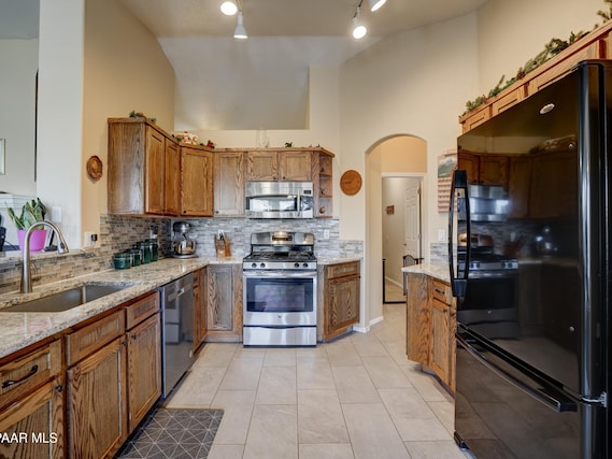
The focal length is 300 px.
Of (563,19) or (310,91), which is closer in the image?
(563,19)

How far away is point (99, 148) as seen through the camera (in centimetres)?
240

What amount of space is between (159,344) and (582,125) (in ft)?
8.25

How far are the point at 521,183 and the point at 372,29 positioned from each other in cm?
293

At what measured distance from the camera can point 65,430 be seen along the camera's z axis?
1.21 meters

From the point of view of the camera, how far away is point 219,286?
329cm

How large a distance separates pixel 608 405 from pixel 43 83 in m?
3.60

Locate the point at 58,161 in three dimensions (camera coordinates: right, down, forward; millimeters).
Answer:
(-1871, -512, 2191)

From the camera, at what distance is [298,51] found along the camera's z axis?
3700mm

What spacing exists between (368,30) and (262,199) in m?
2.22

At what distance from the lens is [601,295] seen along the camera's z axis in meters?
1.00

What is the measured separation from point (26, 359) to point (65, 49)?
2.34m

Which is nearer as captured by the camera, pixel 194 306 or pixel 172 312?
pixel 172 312

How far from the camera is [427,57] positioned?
128 inches

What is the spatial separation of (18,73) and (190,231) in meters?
2.26

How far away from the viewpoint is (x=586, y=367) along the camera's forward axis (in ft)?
3.31

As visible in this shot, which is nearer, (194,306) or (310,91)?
(194,306)

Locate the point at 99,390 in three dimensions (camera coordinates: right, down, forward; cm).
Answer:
(-101, 79, 143)

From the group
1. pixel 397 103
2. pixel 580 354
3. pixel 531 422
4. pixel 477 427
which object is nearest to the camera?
pixel 580 354

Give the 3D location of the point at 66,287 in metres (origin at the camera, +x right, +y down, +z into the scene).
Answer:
(-1.53, 0.37, 1.85)

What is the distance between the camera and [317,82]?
3.90 meters

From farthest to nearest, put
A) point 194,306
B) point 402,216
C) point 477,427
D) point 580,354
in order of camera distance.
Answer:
point 402,216
point 194,306
point 477,427
point 580,354

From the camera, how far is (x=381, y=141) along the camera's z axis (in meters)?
3.70
